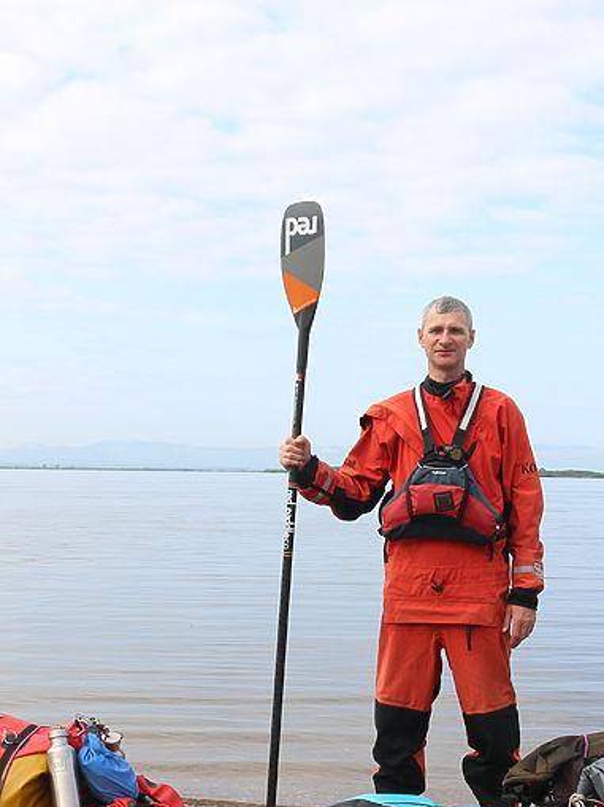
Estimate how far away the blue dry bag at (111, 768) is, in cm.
455.5
